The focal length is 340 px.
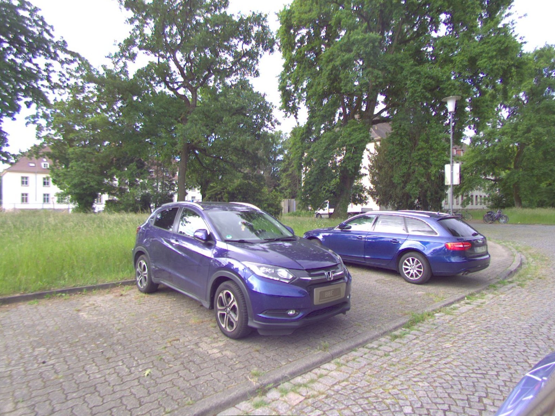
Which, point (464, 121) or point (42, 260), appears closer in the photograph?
point (42, 260)

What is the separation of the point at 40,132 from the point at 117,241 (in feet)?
153

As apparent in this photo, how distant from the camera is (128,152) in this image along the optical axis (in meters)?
19.6

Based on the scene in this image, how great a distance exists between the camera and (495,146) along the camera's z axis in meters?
48.2

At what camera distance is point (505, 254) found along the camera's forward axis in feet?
35.7

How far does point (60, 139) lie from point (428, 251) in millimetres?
48366

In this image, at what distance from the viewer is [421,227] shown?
24.9 feet

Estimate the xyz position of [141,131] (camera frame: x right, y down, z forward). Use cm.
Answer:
(-905, -490, 2233)

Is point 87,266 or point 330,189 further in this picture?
point 330,189

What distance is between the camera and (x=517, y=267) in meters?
8.64

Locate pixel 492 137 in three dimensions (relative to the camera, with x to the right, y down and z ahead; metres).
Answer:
(29.95, -9.48, 49.56)

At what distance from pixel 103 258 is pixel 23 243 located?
1756 millimetres

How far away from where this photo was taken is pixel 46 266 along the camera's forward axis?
6.34 m

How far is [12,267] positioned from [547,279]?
35.3 ft

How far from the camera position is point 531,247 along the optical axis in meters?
13.3

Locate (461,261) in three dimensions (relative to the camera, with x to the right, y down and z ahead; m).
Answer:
(3.48, 0.98, 6.76)

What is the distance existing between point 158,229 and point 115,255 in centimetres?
211

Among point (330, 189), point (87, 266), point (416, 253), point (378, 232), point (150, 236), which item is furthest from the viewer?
point (330, 189)

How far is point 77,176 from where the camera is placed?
133ft

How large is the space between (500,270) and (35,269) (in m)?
9.93

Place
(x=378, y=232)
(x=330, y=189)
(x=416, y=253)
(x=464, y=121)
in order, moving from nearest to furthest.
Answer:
1. (x=416, y=253)
2. (x=378, y=232)
3. (x=464, y=121)
4. (x=330, y=189)

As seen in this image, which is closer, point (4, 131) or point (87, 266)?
point (87, 266)

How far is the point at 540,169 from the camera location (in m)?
46.2
